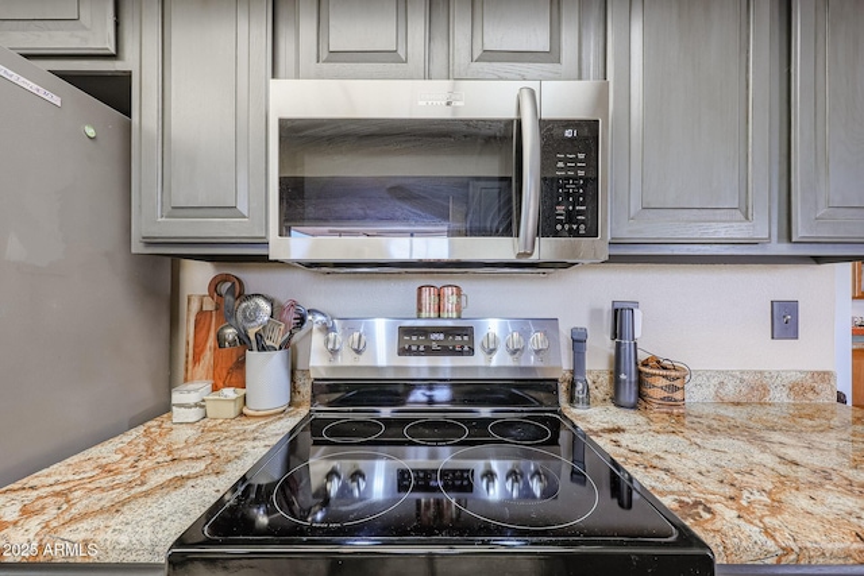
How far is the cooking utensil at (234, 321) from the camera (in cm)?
116.0
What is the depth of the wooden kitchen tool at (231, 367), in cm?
121.5
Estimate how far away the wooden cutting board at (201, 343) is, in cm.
123.5
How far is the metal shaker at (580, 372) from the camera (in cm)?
118.8
